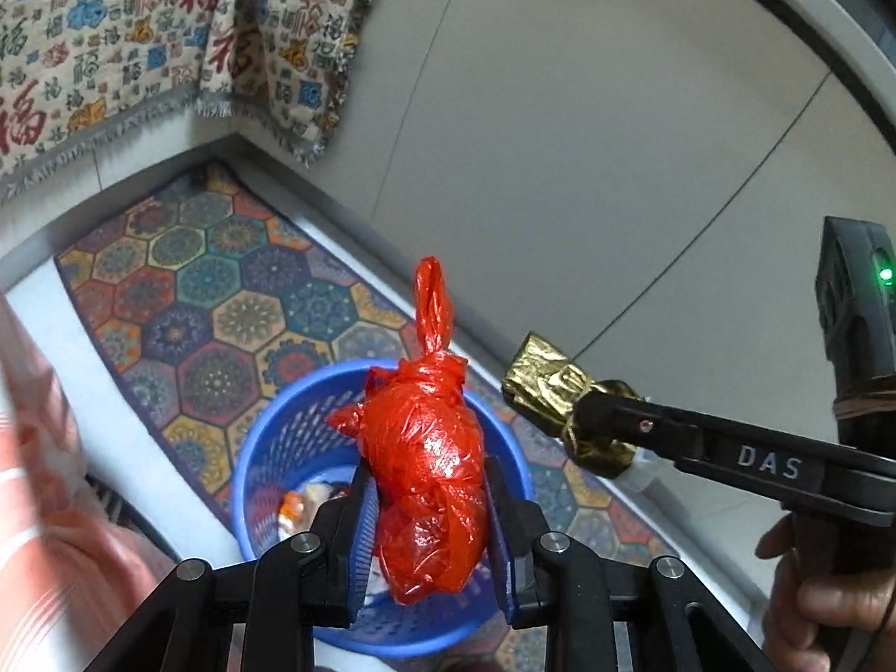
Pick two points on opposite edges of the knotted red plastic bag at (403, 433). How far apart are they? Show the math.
Actual size ≈ 3.6 cm
Edge pixels: (358, 445), (474, 417)
Size in pixels = √((474 − 358)² + (445 − 417)²) = 119 px
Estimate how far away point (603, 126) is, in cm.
35.6
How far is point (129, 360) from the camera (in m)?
0.529
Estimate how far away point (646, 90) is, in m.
0.296
